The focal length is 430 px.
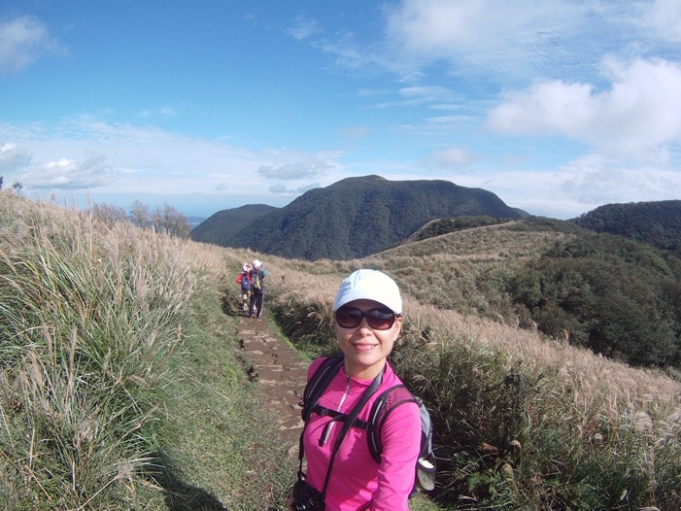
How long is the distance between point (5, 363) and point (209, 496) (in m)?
1.76

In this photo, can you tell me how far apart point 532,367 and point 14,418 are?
4.51 meters

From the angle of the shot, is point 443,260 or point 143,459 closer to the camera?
point 143,459

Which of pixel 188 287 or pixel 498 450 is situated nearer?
pixel 498 450

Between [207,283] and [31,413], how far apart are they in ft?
25.3

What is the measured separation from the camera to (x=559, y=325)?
66.6ft

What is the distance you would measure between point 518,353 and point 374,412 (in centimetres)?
401

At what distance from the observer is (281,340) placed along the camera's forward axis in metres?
9.13

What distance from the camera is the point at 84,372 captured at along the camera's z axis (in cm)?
311

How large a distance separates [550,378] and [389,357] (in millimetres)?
2972

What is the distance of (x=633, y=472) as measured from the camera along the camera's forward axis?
339 centimetres

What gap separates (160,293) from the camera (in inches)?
195

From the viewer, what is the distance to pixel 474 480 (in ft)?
12.6

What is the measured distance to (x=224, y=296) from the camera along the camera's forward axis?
1230cm

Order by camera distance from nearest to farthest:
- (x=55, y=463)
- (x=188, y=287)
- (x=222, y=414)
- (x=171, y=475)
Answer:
(x=55, y=463)
(x=171, y=475)
(x=222, y=414)
(x=188, y=287)

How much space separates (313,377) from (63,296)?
2.72 metres

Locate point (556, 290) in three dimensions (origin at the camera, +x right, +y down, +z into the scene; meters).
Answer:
(11.77, 1.95, 23.09)

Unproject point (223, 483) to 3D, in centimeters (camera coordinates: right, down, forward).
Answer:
(-101, 198, 375)

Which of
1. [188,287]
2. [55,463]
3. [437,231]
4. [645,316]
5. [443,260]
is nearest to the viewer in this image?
[55,463]

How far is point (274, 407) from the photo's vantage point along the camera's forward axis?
222 inches

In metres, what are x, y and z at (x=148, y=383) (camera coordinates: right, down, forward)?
(-1.48, 0.99, 3.39)

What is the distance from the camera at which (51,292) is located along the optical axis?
3.55 metres
